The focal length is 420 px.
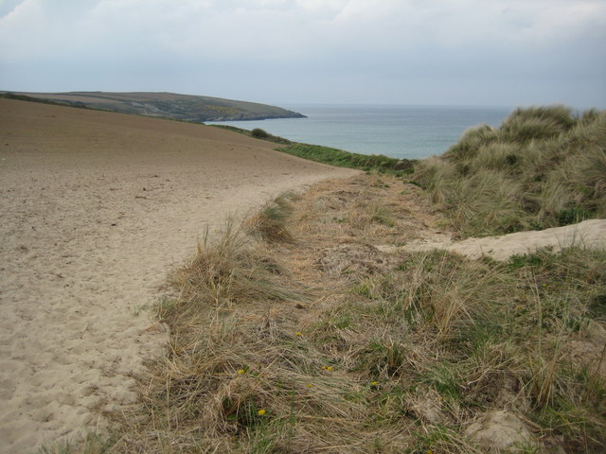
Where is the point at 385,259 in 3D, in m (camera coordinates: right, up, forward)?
(1.22, -0.48, 6.27)

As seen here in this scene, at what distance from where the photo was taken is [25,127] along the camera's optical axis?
19234 mm

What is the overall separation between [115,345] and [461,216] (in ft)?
24.1

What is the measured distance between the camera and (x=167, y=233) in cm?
756

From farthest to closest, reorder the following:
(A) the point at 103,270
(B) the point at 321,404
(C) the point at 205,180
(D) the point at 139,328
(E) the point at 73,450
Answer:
(C) the point at 205,180, (A) the point at 103,270, (D) the point at 139,328, (B) the point at 321,404, (E) the point at 73,450

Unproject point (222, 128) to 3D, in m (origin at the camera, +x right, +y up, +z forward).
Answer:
(-7.07, 8.64, 37.09)

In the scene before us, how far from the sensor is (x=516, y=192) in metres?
9.84

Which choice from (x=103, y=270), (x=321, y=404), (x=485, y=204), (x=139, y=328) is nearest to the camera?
(x=321, y=404)

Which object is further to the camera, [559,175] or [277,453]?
[559,175]

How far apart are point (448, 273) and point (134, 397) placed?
3.93 meters

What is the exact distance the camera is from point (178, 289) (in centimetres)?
508

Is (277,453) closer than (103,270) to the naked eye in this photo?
Yes

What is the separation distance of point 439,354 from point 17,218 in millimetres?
7227

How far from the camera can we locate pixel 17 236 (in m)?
6.43

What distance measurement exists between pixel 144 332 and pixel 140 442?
1.50m

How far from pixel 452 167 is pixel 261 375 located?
1158 centimetres

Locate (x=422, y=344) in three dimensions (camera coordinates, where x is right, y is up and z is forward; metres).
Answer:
(1.11, -1.09, 3.94)

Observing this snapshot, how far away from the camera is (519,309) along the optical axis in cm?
446

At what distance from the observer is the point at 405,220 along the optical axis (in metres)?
9.36

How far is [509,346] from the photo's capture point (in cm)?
362

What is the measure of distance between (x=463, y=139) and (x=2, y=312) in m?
15.7

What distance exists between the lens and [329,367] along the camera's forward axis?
363cm

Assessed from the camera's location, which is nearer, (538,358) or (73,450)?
(73,450)
